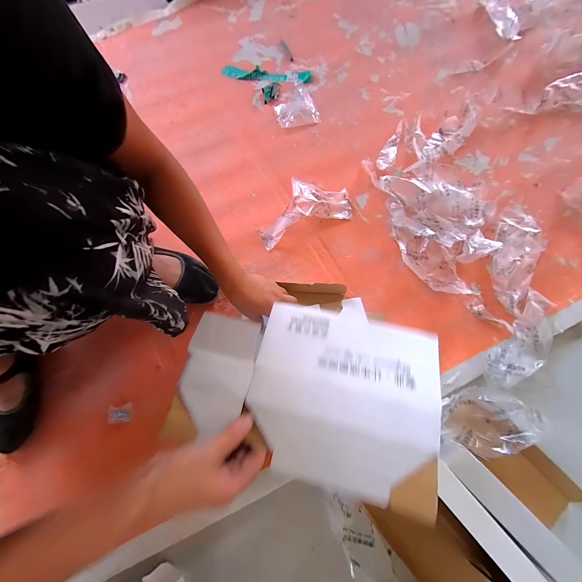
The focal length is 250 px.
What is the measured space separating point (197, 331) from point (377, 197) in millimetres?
511

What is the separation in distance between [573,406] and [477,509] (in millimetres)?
297

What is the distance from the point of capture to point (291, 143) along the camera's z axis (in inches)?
25.49

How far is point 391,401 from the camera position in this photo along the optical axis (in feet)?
0.937

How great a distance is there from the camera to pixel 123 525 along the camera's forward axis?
0.711 ft

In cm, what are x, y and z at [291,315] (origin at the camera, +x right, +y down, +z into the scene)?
(0.0, 3.4, 34.1)

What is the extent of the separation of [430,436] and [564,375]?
1.451ft

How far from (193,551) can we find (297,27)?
134.6 cm

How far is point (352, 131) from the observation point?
637 mm

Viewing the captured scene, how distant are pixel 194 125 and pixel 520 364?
0.909 metres

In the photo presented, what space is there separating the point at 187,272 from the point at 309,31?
34.67 inches

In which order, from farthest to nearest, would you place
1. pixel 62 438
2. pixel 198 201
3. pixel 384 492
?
pixel 62 438
pixel 198 201
pixel 384 492

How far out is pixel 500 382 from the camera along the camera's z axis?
0.467 metres

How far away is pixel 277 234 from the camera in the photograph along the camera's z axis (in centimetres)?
54.7

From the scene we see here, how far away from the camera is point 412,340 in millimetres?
322

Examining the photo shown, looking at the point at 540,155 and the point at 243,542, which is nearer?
the point at 243,542

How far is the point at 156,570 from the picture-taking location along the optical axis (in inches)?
16.01

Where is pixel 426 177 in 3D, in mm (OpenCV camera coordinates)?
(300, -250, 554)

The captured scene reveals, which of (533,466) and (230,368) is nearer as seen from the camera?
(230,368)

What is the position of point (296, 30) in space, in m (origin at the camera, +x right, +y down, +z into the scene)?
(0.018, -0.836, 0.805)

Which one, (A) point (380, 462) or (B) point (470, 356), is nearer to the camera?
(A) point (380, 462)

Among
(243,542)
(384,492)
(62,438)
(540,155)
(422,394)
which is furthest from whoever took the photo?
(540,155)

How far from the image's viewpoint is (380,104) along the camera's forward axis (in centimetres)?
66.1
